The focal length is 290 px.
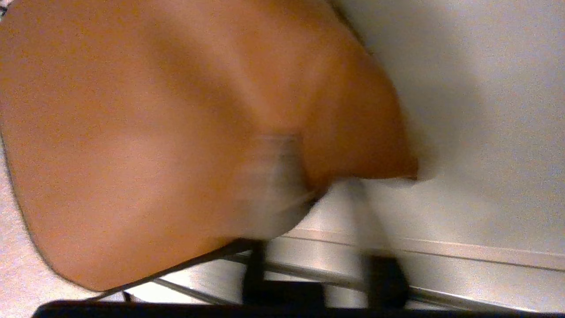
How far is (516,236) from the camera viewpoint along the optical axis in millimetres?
124

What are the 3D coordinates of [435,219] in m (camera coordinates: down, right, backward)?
(0.030, 0.075, -0.140)

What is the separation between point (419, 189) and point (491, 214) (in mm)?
32

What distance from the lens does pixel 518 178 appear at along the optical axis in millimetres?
123

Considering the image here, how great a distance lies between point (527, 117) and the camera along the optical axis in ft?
0.394

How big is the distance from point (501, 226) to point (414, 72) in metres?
0.082

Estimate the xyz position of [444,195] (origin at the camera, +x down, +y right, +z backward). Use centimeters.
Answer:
(1.8, 7.8, -13.6)

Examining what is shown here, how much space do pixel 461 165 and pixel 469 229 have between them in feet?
0.101

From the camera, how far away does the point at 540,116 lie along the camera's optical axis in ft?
0.386

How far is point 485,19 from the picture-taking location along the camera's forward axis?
124 millimetres

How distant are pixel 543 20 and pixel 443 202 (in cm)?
8.4

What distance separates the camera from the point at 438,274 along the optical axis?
0.464 feet

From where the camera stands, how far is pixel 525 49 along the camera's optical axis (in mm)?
116

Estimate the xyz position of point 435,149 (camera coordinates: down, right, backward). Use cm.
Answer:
(-0.5, 7.4, -13.7)

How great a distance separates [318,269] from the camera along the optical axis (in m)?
0.179

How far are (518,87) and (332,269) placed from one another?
0.433 feet

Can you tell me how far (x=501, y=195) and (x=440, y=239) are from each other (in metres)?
0.034

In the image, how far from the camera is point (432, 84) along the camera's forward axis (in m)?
0.137
